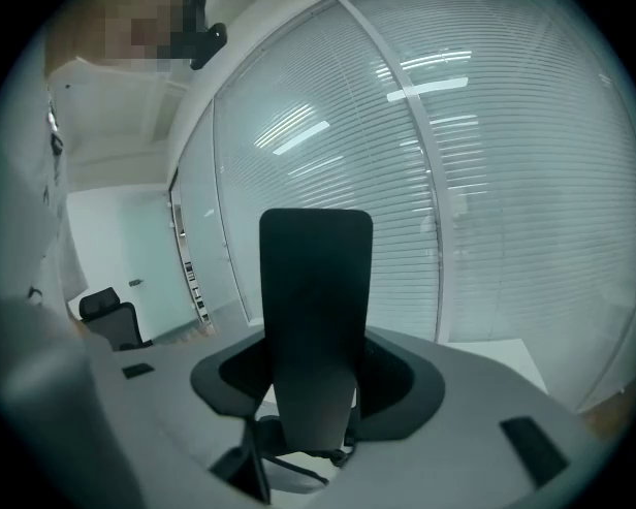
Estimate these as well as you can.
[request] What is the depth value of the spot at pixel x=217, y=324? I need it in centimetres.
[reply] 143.9 cm
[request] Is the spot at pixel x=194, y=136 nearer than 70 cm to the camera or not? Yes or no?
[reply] No
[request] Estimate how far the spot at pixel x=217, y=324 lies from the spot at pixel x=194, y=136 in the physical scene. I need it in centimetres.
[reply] 187.3 cm
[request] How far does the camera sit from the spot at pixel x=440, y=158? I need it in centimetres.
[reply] 28.1 cm
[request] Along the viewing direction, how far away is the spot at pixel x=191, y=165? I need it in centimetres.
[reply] 107.9 cm
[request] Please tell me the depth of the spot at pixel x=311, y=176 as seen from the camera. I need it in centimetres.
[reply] 52.5 cm
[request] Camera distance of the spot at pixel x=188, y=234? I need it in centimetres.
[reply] 137.2 cm
